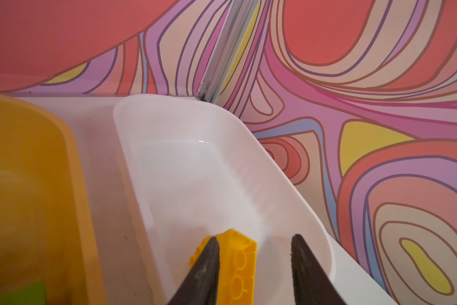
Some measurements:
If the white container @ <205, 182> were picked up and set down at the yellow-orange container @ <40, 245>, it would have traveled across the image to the left.
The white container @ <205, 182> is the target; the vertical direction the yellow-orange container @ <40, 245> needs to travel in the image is up.
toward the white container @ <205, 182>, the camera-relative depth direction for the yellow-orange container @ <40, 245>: farther
